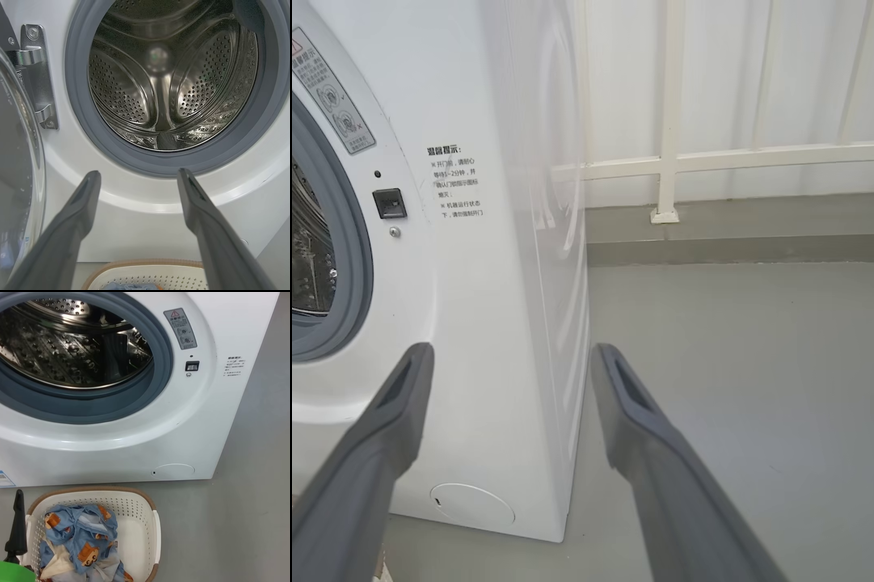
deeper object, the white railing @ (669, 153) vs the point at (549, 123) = the white railing @ (669, 153)
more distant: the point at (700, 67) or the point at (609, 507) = the point at (700, 67)
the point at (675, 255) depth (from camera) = 1022 mm
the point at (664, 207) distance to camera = 1051 mm
